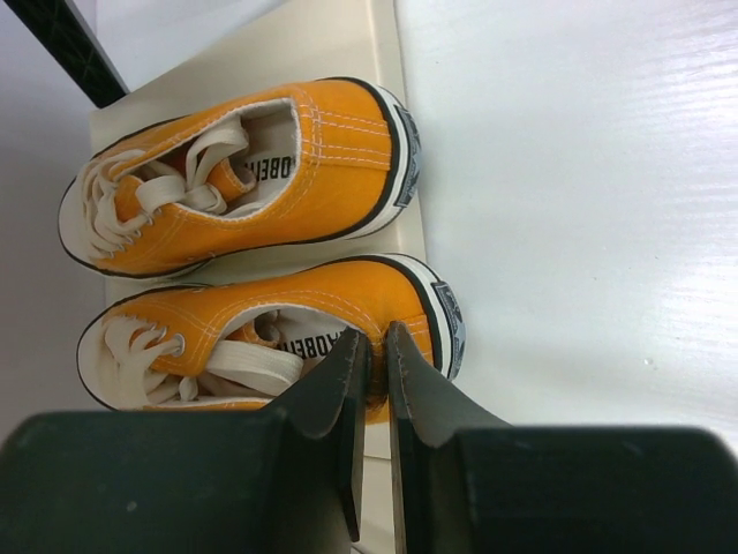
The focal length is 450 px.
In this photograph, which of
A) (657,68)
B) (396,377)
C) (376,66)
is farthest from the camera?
(376,66)

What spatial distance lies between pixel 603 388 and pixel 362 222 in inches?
4.73

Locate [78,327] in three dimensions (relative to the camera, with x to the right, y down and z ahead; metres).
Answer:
(-0.242, 0.040, 0.364)

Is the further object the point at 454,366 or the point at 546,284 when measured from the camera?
the point at 546,284

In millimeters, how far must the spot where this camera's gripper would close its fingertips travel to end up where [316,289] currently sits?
26

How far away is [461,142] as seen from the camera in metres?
0.208

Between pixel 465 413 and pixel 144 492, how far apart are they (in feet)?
0.183

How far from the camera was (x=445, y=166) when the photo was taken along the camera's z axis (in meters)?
0.213

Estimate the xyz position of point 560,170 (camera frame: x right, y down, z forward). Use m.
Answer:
(0.078, -0.045, 0.187)

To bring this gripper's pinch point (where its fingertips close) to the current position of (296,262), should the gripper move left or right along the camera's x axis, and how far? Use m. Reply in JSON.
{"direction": "left", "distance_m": 0.038}

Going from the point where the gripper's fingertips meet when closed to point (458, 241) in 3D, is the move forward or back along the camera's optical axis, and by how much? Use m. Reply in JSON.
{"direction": "forward", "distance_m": 0.063}

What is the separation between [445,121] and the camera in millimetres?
211

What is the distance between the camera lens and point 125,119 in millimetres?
298

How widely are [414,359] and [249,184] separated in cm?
14.0

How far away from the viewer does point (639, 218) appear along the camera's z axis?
174 mm

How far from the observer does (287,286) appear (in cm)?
15.9

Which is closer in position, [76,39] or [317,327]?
[317,327]

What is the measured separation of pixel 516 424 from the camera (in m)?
0.033

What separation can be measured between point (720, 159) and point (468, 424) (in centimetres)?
15.5

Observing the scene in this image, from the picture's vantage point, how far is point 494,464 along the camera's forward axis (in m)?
0.033

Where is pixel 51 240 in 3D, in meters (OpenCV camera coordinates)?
(-0.251, -0.029, 0.345)

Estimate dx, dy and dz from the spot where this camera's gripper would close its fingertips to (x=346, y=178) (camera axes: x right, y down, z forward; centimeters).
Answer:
(-1.0, -5.2, 0.1)

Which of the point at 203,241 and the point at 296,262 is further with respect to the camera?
the point at 296,262

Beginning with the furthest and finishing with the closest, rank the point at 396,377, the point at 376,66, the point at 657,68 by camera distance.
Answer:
the point at 376,66 → the point at 657,68 → the point at 396,377

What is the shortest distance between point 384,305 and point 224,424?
4.45 inches

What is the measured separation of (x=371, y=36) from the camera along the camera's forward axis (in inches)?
7.77

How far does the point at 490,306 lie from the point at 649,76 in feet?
0.359
